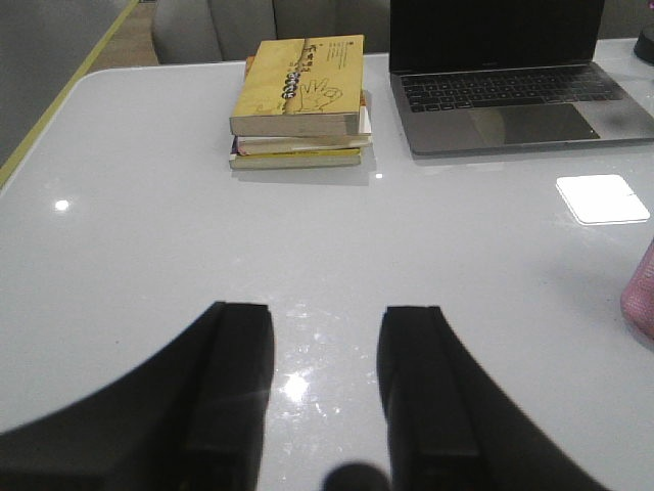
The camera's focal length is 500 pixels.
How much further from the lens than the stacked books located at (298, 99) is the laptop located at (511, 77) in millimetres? Approx. 139 millimeters.
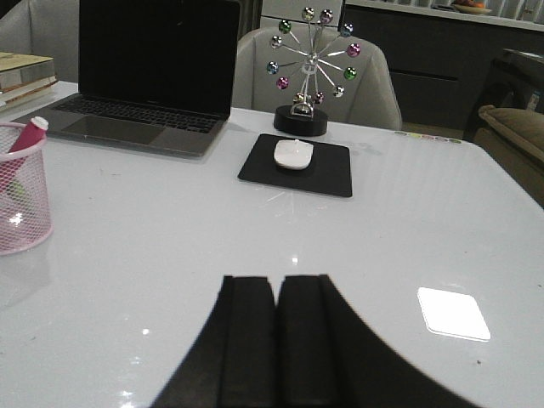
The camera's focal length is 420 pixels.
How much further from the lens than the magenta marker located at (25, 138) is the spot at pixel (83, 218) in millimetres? Approx. 79 millimeters.
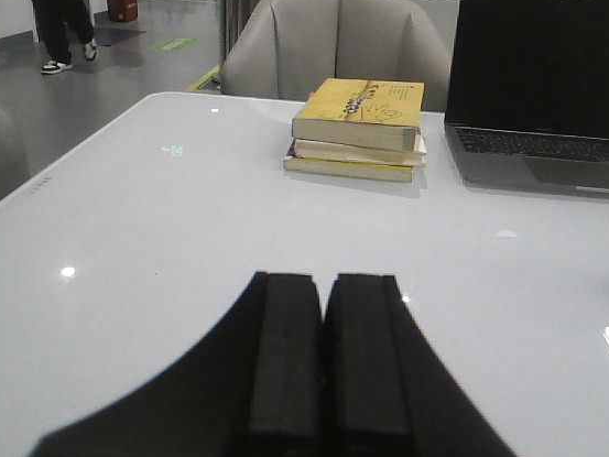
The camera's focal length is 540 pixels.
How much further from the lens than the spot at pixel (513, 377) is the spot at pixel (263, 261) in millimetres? Approx. 107 millimeters.
